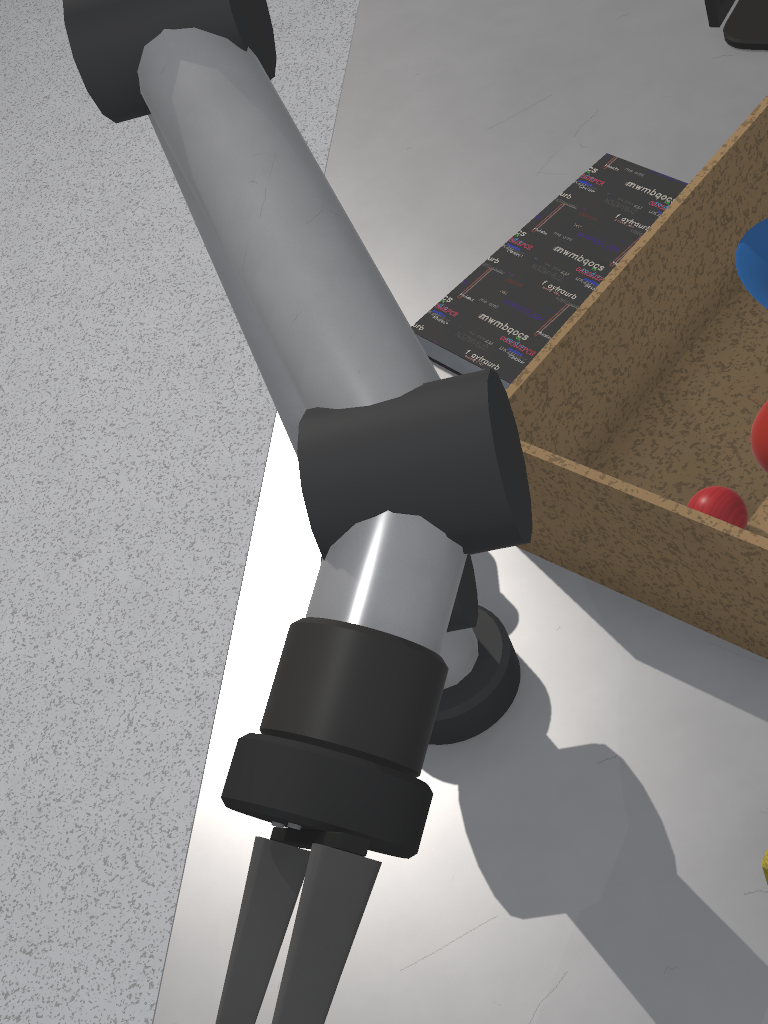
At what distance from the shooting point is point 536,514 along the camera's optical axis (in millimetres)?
1077

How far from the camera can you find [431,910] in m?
0.97

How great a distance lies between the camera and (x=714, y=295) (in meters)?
1.20

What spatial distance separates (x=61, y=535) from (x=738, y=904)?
5.134 feet

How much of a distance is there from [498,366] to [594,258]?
0.12 metres

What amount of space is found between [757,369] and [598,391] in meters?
0.12

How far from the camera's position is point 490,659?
103.5 centimetres

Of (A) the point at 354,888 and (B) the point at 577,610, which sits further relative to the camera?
(B) the point at 577,610

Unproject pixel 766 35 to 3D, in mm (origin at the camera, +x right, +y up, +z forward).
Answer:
(327, 407, 1406)

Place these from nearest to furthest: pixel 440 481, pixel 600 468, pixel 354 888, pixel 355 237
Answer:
pixel 354 888
pixel 440 481
pixel 355 237
pixel 600 468

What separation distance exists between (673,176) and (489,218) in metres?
0.15

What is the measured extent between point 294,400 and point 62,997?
1168 millimetres

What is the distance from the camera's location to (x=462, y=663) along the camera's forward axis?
40.32 inches

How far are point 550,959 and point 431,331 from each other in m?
0.52

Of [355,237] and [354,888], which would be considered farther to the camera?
[355,237]

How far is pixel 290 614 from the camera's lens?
115.9cm

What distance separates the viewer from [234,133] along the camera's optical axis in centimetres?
71.0

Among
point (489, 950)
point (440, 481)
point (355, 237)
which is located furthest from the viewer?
point (489, 950)

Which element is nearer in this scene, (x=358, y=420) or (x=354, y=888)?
(x=354, y=888)

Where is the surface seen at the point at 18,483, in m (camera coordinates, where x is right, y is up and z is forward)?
(-0.540, 0.042, 2.428)

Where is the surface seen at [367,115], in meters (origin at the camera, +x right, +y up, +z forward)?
(-0.015, 0.370, 1.532)

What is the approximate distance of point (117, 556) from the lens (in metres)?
2.26

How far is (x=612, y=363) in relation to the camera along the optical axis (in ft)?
3.72
